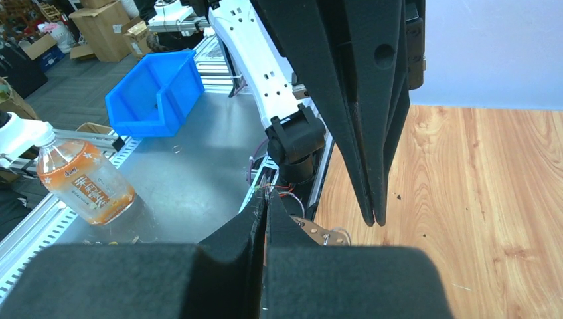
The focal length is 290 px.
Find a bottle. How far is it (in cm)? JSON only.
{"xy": [81, 177], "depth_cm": 46.6}
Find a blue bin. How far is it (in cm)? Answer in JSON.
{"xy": [170, 96], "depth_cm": 66.5}
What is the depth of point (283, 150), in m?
0.433
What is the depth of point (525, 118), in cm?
54.7
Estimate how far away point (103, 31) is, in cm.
297.6
